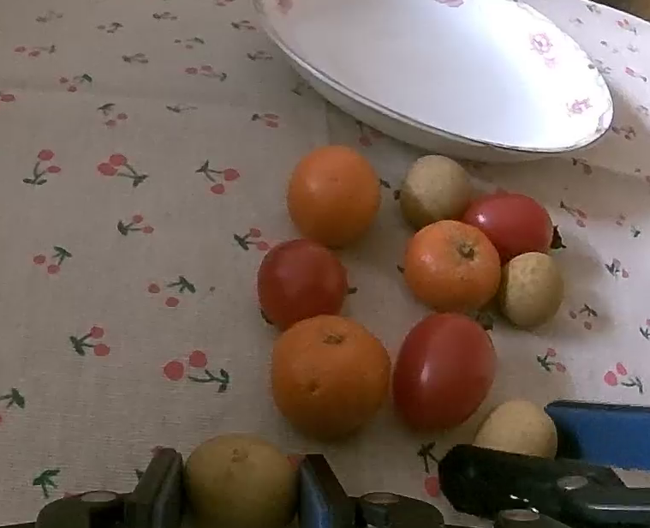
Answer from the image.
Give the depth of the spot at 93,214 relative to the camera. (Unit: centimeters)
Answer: 21.5 cm
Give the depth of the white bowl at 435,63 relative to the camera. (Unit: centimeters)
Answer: 32.9 cm
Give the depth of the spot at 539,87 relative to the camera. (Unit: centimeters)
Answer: 32.9 cm
